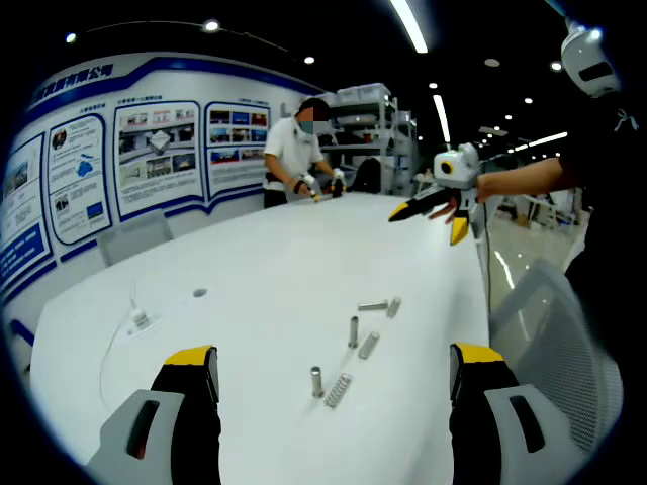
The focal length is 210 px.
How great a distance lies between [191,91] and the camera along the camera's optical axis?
140.8cm

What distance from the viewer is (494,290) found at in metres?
1.557

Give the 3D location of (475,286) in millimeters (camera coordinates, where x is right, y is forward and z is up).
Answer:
(365, 442, -98)

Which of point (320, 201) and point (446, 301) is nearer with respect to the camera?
point (446, 301)

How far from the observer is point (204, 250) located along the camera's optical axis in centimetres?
69.3

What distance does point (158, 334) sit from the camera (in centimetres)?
29.4

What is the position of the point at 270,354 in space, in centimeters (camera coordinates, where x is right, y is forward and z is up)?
(-9.3, 29.6, -16.6)

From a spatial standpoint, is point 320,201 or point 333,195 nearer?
point 320,201

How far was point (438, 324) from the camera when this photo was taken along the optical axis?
340 millimetres

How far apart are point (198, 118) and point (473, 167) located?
7.925 feet

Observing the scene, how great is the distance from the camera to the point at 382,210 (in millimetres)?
1191

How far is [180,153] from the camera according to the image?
1588 millimetres

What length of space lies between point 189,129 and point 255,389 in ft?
7.699

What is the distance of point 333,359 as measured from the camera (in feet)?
0.951

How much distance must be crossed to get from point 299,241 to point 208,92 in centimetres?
221.3

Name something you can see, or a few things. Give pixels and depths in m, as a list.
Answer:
- person (298, 152): 1.473 m

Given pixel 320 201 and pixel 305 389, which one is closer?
pixel 305 389

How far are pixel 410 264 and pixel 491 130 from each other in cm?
601.4
